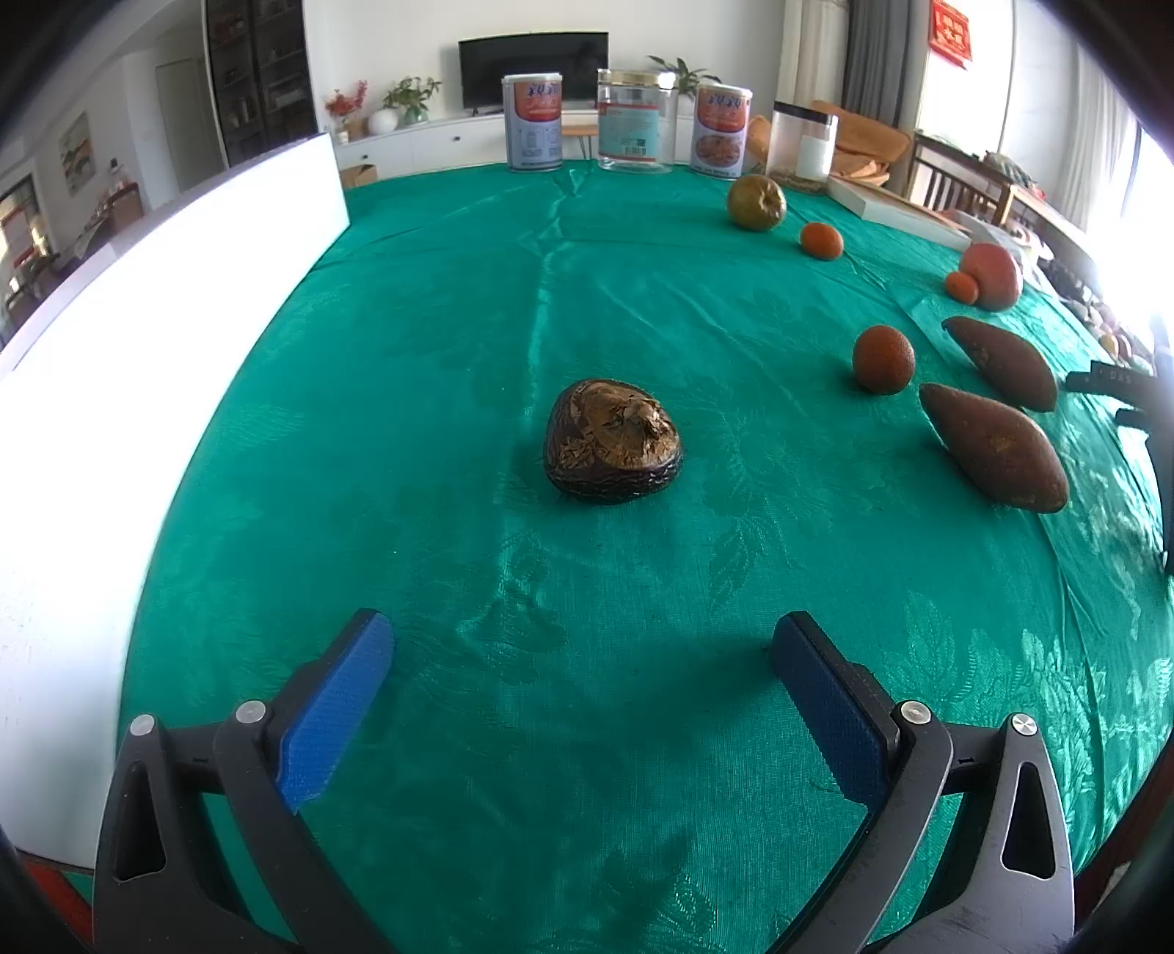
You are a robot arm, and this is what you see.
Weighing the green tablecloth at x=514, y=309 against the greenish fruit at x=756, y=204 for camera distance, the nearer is the green tablecloth.
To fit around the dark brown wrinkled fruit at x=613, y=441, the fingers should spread four centimetres.
